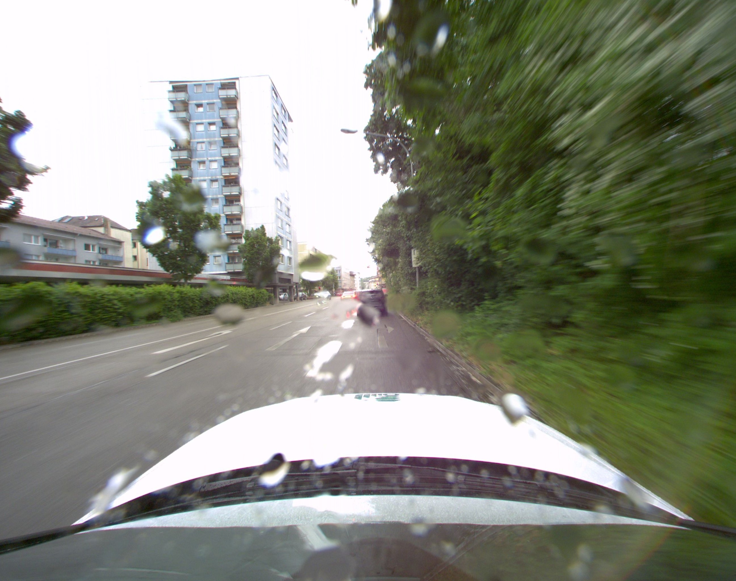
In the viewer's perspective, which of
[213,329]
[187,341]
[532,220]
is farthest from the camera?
[213,329]

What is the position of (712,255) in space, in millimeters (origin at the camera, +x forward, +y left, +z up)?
(1857, -2291, 221)

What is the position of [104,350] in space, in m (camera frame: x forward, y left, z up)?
(7.95, 7.76, -1.76)

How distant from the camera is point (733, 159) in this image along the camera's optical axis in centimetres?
170

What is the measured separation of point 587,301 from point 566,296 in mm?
205

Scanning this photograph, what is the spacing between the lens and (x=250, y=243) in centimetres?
3364

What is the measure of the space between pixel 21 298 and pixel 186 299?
30.7 ft

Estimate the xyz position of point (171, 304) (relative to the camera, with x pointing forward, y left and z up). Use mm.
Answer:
(18706, 13665, -1025)

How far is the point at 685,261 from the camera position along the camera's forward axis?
84.4 inches

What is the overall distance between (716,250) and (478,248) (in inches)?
125

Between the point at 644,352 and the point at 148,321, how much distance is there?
21.9 m

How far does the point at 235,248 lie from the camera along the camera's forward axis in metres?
39.2

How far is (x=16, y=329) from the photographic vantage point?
1048 centimetres

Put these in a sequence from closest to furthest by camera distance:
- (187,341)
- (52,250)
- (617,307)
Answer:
(617,307) < (187,341) < (52,250)

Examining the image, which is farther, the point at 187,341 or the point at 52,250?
the point at 52,250

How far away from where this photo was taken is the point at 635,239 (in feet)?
7.28

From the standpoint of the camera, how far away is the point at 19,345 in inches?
404

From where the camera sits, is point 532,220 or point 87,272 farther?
point 87,272

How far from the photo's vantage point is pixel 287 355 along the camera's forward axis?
6478 millimetres

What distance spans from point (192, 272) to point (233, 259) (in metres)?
19.8

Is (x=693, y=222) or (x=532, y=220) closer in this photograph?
(x=693, y=222)

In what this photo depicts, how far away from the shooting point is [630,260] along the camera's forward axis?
2.66m

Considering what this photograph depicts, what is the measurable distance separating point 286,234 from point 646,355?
151 feet
